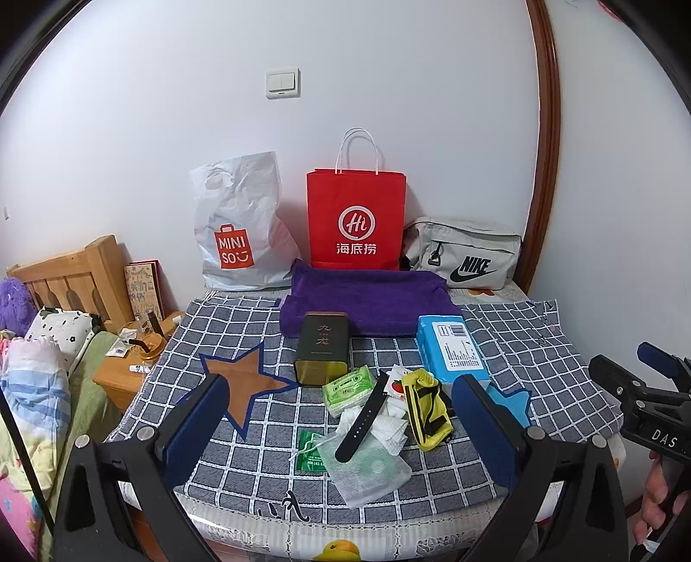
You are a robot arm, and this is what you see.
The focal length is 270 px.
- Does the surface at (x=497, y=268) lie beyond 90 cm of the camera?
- No
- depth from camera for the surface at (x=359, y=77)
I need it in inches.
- About 19.8 in
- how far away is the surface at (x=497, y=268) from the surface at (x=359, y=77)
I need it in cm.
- About 63.1 cm
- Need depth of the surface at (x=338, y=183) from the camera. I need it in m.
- About 0.552 m
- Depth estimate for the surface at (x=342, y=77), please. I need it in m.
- About 0.502 m
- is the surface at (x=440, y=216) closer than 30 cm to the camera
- No
